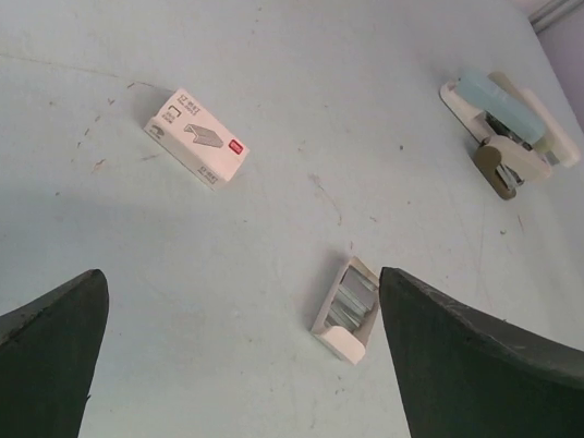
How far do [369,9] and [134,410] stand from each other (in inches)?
17.58

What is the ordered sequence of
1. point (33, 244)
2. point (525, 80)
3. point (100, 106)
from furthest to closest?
1. point (525, 80)
2. point (100, 106)
3. point (33, 244)

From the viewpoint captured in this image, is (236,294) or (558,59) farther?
(558,59)

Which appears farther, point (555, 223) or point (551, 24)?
point (551, 24)

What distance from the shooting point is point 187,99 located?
0.262 metres

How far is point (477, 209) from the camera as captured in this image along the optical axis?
18.14 inches

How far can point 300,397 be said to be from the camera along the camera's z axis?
25.3cm

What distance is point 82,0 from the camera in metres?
0.267

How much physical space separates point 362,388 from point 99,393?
0.513 feet

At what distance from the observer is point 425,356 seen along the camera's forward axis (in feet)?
0.375

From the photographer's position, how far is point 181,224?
0.249 metres

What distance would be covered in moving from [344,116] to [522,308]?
0.776 feet

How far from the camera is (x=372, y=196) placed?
366 millimetres

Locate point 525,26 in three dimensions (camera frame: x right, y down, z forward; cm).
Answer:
(38.9, -32.3, 82.5)

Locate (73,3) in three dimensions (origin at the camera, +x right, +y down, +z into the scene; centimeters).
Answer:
(-12.7, -12.5, 26.1)

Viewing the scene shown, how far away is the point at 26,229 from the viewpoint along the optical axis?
19.7 centimetres

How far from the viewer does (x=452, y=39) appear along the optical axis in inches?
23.56

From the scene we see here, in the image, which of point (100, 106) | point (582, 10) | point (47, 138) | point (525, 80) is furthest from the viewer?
point (582, 10)

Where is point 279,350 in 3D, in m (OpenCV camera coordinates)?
(-0.008, 0.072, 0.257)

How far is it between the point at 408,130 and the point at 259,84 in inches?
6.55

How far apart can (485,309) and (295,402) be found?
8.59 inches

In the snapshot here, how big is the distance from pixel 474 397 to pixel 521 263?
1.390 ft

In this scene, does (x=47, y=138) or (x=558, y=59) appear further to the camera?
(x=558, y=59)
